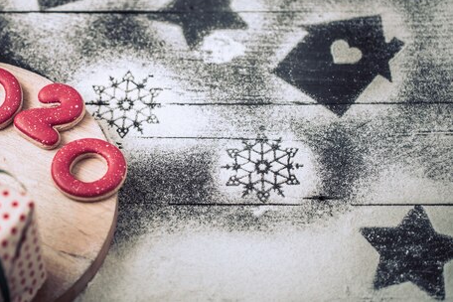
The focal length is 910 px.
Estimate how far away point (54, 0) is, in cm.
82.3
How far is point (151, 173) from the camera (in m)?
0.744
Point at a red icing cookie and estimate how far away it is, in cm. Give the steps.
Location: (88, 187)
Endpoints: (52, 169), (126, 170)
Apparent size = sqrt((126 - 52)**2 + (170 - 169)**2) = 74 px
True size ~ 5.5 cm
Depth = focal length * true size / apparent size = 910 * 5.5 / 74 = 67.6 cm
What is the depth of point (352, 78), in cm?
78.5
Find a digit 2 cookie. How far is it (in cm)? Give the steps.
Location: (51, 115)
Endpoints: (25, 137), (78, 92)
Apparent size = sqrt((78 - 25)**2 + (137 - 92)**2) = 70 px
True size ~ 5.2 cm
Depth = focal length * true size / apparent size = 910 * 5.2 / 70 = 67.6 cm
